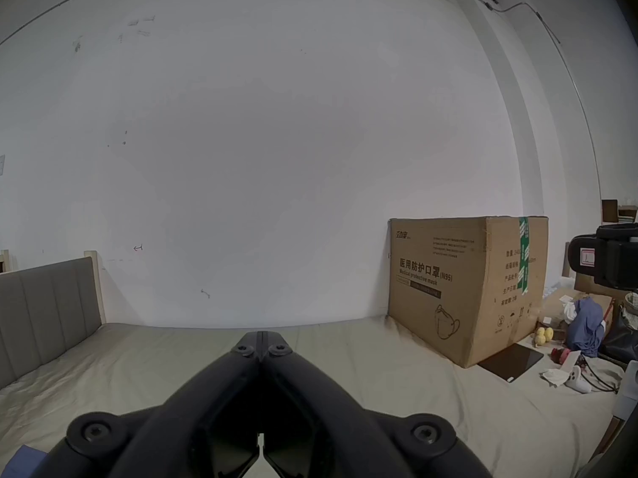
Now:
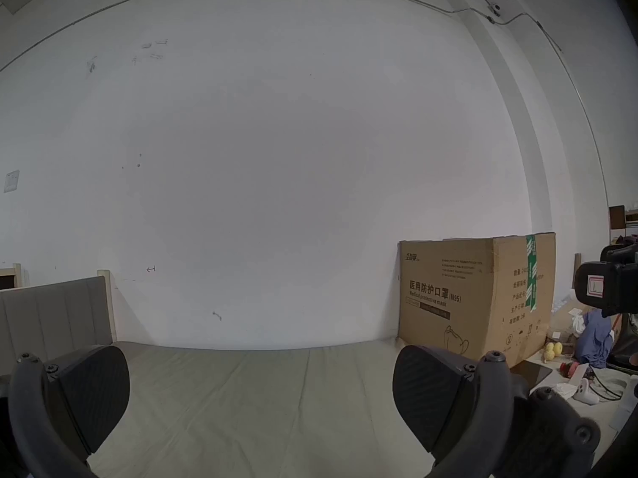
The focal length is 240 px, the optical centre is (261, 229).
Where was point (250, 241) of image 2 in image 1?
[238, 217]
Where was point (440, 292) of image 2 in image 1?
[430, 270]
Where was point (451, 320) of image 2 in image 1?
[442, 299]
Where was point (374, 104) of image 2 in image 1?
[365, 81]
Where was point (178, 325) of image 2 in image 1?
[166, 304]
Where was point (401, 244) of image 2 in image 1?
[391, 221]
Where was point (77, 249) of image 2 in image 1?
[64, 231]
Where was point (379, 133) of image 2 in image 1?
[371, 110]
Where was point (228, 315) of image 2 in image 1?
[217, 293]
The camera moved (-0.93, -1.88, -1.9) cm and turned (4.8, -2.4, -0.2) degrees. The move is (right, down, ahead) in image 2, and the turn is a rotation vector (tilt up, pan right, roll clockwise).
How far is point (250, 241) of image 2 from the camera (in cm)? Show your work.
Match in image 1: (238, 217)
Lens distortion: small
Without the rotation = (238, 217) rotated by (-4.8, 2.4, 0.2) degrees = (248, 237)
Parallax in y = 237 - 241 = -4 px, too small to triangulate
Depth by eye ≈ 111.6 cm
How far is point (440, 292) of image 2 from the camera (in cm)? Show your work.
Match in image 1: (430, 270)
Lens distortion: too large to triangulate
Depth by eye ≈ 75.9 cm
